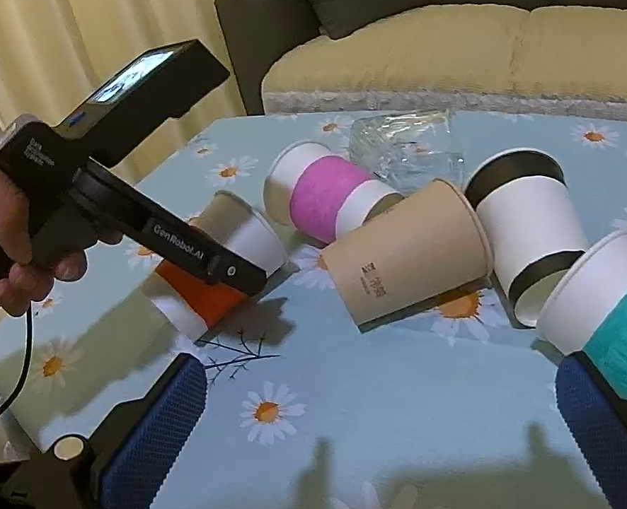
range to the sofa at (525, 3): 37.3 in
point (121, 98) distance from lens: 7.1 in
